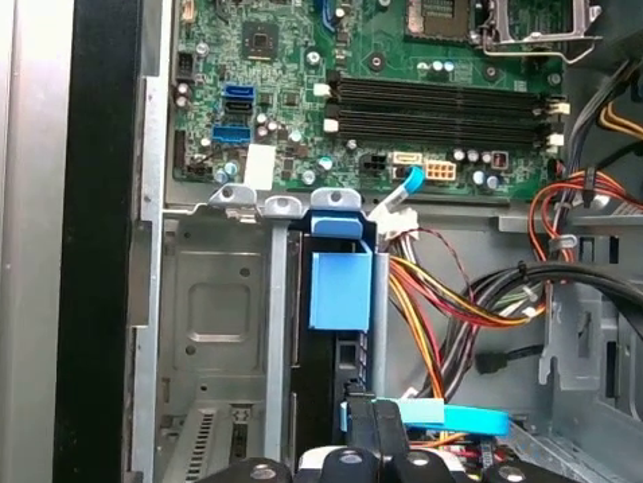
The disk at column 339, row 306 is how far from the green motherboard at column 377, row 36? Report lengths in centimeters. No need to be exact. Looks like 21cm.
what depth is the green motherboard at column 377, row 36 at
Report lengths in centimeters. No need to be exact. The green motherboard at column 377, row 36 sits about 32cm away.
I'm wondering how far point column 497, row 385 is from point column 42, row 81. Report lengths in centimeters. No need to be exact. Close to 34cm.
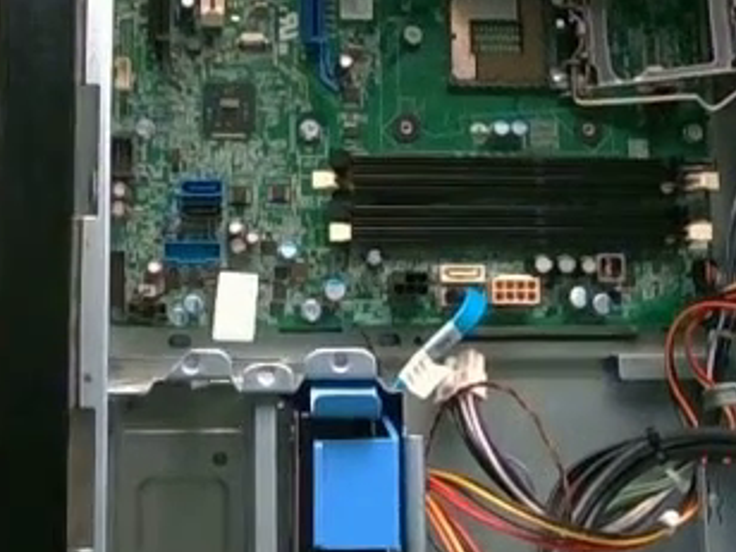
Point column 660, row 438 is how far from point column 211, row 77? Report lengths in centimeters. No need to be exact. Looks like 22cm.
what depth is point column 660, row 438 at
Report lengths in centimeters. No need to be exact. Point column 660, row 438 sits about 34cm away.
I'm wondering how far point column 94, row 151 is from point column 703, row 13. Report lengths in centimeters. No need to be exact. Close to 27cm.
